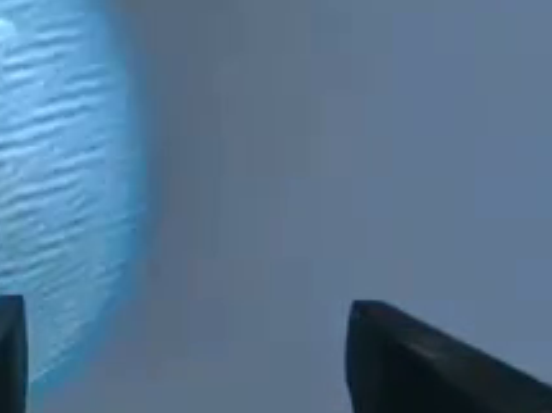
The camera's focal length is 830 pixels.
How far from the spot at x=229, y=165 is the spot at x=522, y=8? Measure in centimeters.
About 8 cm.
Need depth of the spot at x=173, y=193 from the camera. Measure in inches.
About 9 in.
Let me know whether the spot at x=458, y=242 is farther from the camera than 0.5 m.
No.
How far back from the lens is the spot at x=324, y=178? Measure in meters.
About 0.22 m.
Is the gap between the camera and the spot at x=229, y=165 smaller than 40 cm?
Yes.
